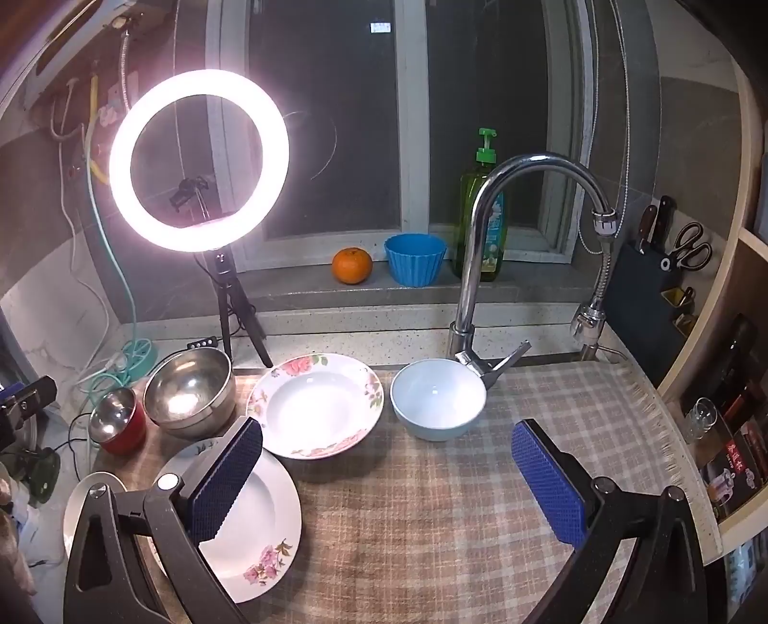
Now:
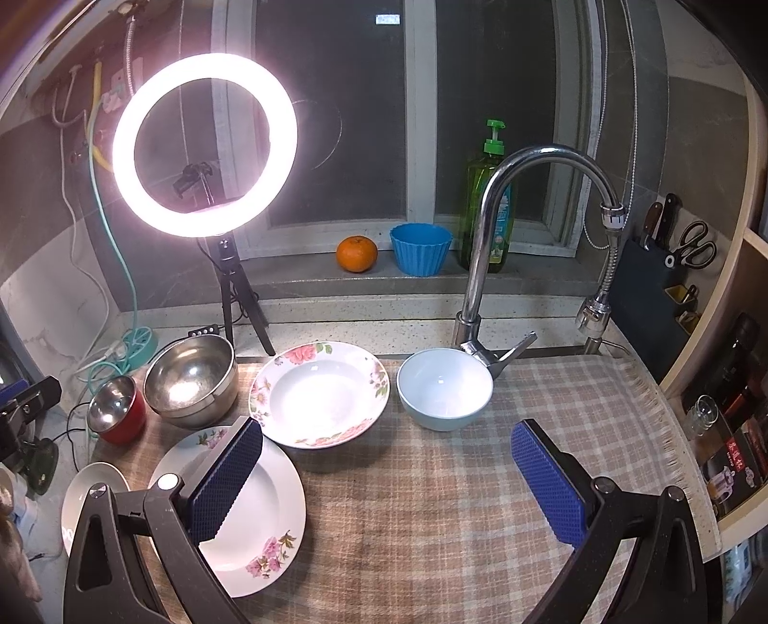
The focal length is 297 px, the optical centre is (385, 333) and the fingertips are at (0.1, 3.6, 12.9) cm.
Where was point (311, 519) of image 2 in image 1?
[307, 528]
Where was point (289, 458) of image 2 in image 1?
[285, 469]
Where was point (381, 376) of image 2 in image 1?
[376, 387]
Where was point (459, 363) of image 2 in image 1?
[453, 373]
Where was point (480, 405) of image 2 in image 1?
[474, 415]
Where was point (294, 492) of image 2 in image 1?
[291, 502]
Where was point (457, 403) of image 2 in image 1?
[451, 414]
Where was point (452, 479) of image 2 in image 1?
[447, 489]
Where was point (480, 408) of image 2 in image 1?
[474, 417]
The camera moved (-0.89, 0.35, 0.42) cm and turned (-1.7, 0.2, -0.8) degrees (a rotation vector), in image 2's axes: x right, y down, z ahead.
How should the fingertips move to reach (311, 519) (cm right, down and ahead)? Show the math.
In image 1: (307, 528)
Lens distortion: too large to triangulate
Estimated depth ≈ 25.8 cm
Right of the camera ≈ -7.7 cm
Down from the camera ≈ 19.3 cm
Offset = (right, down, depth) - fingertips = (-7.7, 19.3, 25.8) - (0.1, 3.6, 12.9) = (-7.8, 15.7, 12.9) cm
Between the fingers? no
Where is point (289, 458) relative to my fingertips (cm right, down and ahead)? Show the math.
In image 1: (285, 469)
Lens distortion: too large to triangulate
Estimated depth ≈ 31.1 cm
Right of the camera ≈ -11.2 cm
Down from the camera ≈ 14.5 cm
Offset = (right, down, depth) - fingertips = (-11.2, 14.5, 31.1) - (0.1, 3.6, 12.9) = (-11.3, 10.9, 18.2) cm
Between the fingers? no
